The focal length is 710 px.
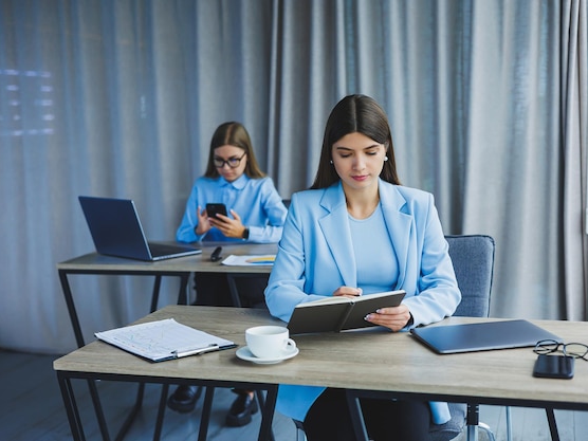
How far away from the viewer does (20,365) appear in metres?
4.04

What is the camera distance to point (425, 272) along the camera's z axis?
1.98 m

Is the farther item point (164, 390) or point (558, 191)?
point (558, 191)

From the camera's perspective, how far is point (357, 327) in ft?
5.62

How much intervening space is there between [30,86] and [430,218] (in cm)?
311

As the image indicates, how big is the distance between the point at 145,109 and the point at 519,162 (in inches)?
82.8

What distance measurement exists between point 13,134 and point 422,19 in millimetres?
2508

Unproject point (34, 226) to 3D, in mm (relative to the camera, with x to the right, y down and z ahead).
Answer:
(-1578, 39, 4341)

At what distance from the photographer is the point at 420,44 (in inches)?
142

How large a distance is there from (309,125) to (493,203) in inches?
40.4

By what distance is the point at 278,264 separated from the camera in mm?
1966

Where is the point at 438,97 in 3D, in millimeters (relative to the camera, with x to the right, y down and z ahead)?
(722, -613, 3564)

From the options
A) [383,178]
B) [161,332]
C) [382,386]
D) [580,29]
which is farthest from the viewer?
[580,29]

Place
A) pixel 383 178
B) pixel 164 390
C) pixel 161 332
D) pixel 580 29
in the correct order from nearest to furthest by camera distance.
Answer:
1. pixel 161 332
2. pixel 383 178
3. pixel 164 390
4. pixel 580 29

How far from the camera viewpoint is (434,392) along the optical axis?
4.28ft

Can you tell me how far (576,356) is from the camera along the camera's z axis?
1435 mm

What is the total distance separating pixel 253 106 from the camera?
13.0ft

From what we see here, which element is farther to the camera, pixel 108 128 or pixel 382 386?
pixel 108 128

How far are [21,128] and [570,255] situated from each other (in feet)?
10.4

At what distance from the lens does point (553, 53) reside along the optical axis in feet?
11.0

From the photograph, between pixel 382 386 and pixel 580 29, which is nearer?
pixel 382 386

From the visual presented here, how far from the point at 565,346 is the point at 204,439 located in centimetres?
111

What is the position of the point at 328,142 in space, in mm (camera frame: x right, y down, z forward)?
(96, -218, 1989)
